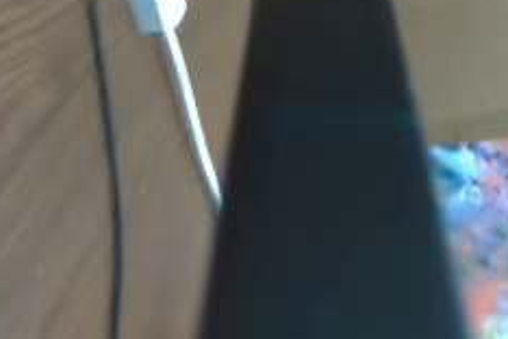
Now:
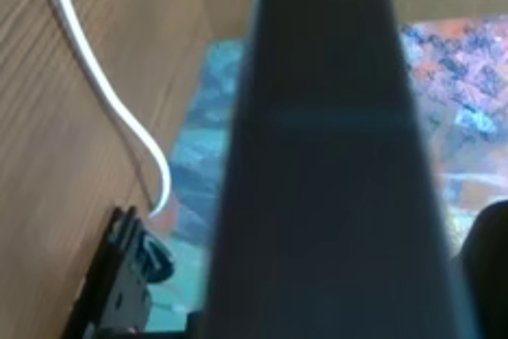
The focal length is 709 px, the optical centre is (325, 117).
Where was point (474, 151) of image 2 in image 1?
out of view
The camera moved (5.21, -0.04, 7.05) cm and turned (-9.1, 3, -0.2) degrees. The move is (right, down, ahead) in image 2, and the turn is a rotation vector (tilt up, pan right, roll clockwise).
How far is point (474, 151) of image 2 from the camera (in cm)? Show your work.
Match in image 1: out of view, so can't triangulate
Depth ~ 109.3 cm
